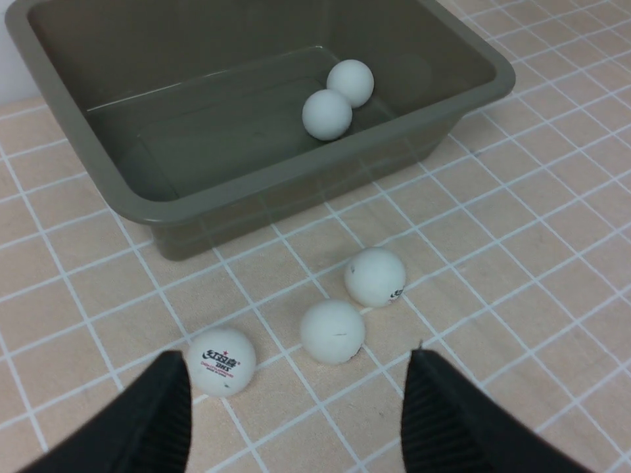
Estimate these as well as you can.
Measure the straight-line distance from the surface at (148, 63) to the olive-green box seen at (192, 210). Report lengths in centimetres. Round it. 22
Estimate, in the real 3D scene, the distance from the surface at (378, 96) to the surface at (601, 287). Report lengths in centimetres. Round it. 24
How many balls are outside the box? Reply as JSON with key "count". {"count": 3}
please estimate depth for the olive-green box seen at (192, 210)
Report lengths in centimetres. Round it. 31
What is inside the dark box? Two white balls
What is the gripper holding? The gripper isn't holding anything.
